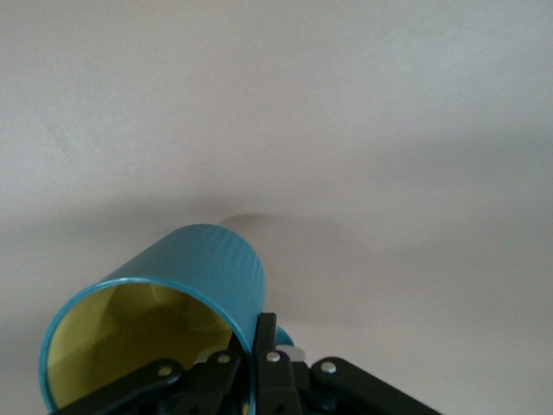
the cup at pixel column 187, row 285 compared to the point at column 164, row 40, nearer: cup at pixel column 187, row 285
deeper object, the point at column 117, row 352 vs the point at column 265, row 194: point at column 265, row 194
the point at column 172, row 169 depth (centimeters): 24.1
which nearer the point at column 155, row 340 or the point at column 13, row 244: point at column 155, row 340
estimated depth of the point at column 373, row 325 (centimeters): 25.9
